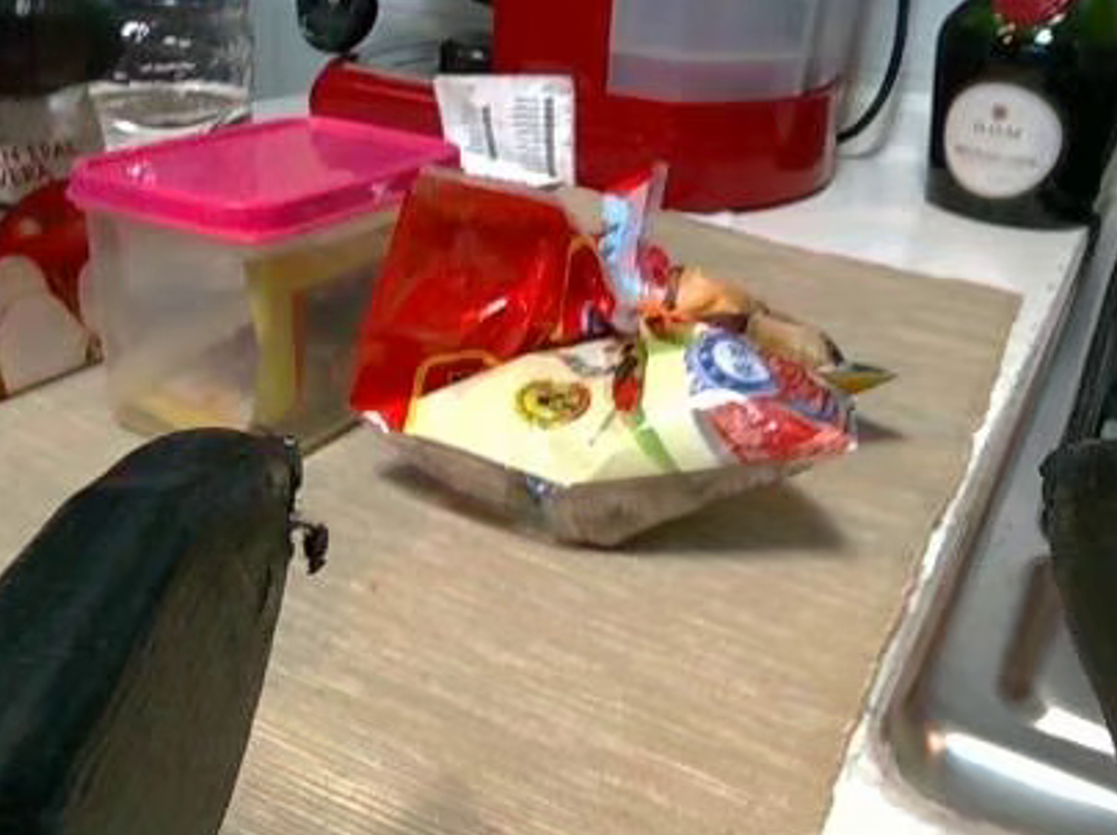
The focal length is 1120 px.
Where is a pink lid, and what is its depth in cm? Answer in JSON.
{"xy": [271, 180], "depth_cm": 25.1}
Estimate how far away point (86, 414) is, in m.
0.28
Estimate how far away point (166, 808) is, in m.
0.07
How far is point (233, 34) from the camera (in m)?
0.34
